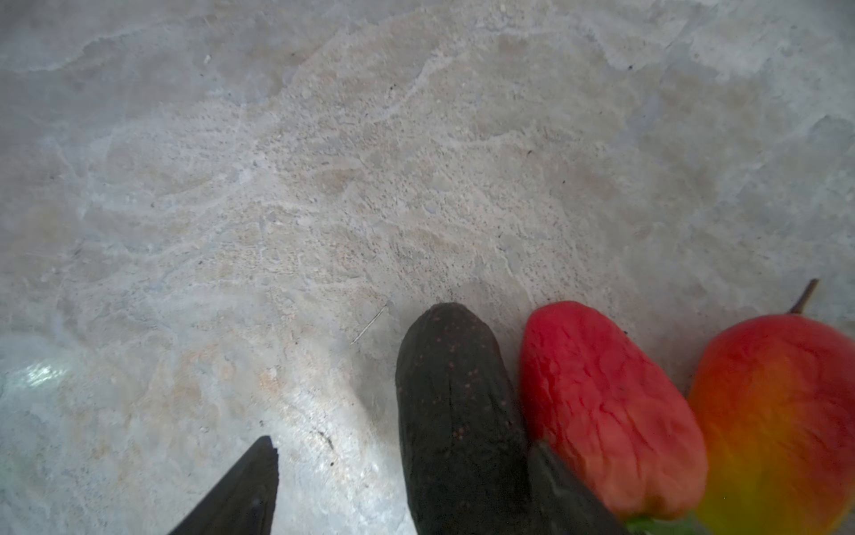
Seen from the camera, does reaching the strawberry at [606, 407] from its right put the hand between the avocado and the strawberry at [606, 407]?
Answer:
No.
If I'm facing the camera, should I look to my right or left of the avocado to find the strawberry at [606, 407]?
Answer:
Left.
